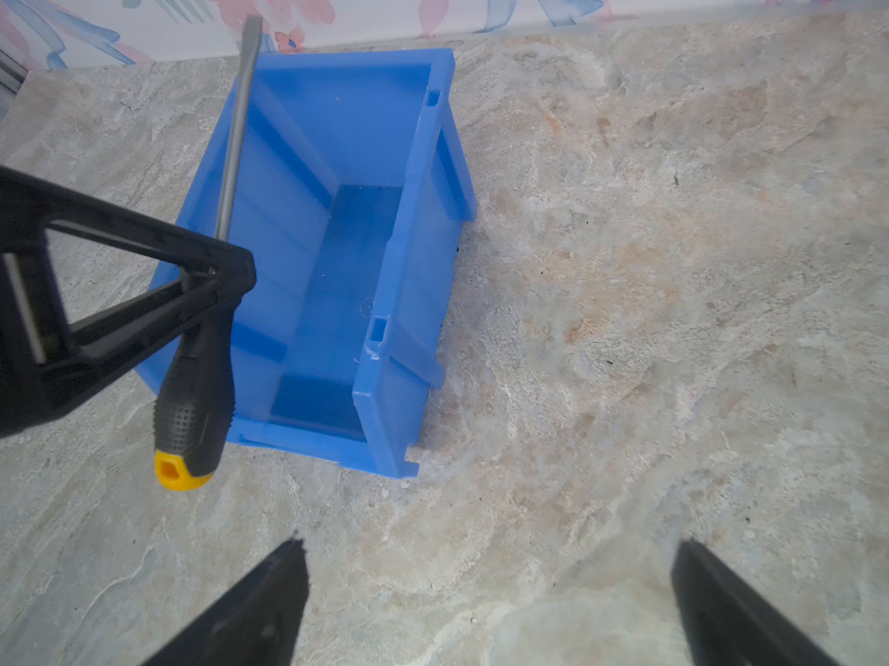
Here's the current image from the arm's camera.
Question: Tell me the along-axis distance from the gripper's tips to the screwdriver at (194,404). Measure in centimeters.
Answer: Still 6.3 centimeters.

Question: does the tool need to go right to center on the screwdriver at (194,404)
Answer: No.

